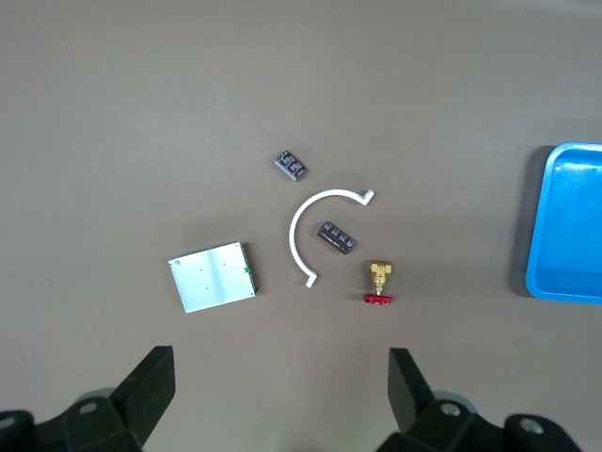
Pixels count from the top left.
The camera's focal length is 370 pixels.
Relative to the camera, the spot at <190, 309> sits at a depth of sixty-four centimetres.
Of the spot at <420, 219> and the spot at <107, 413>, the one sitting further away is the spot at <420, 219>.
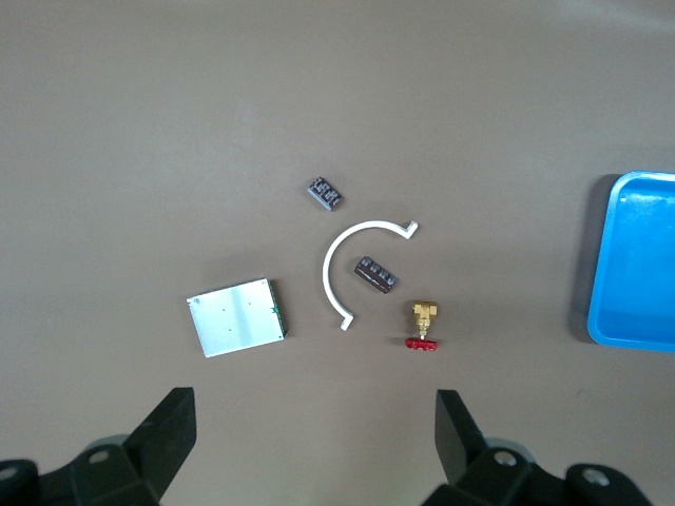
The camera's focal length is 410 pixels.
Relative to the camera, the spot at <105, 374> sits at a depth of sixty-eight centimetres.
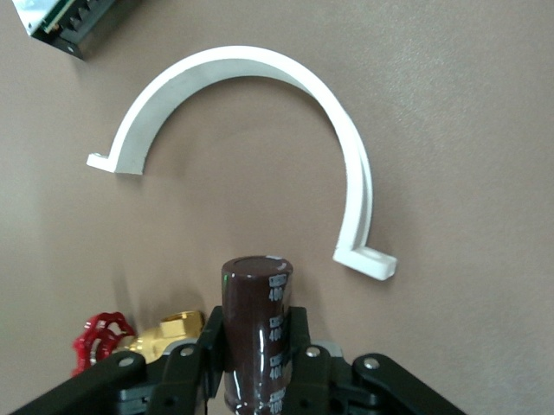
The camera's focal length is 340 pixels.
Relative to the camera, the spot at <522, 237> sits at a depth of fifteen centimetres.
